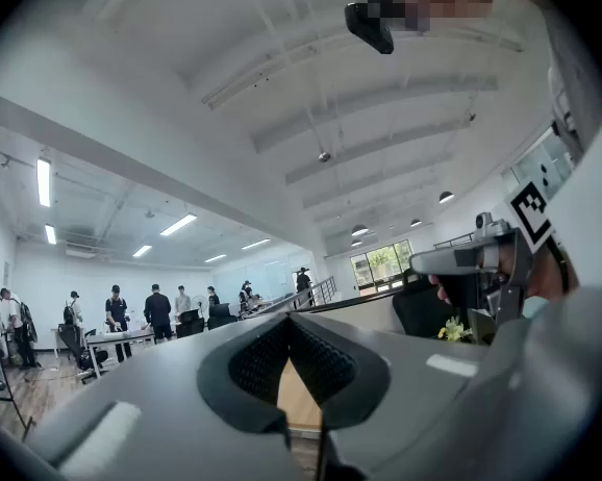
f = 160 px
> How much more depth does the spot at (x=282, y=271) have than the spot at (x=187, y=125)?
5.10 metres.
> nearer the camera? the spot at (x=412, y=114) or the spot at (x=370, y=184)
The spot at (x=412, y=114).
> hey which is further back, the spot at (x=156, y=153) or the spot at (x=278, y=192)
The spot at (x=278, y=192).
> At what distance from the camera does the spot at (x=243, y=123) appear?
2.14 metres.
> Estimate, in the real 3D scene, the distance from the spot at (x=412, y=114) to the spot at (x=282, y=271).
6.46 metres.
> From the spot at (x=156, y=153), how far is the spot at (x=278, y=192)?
2.68 metres.
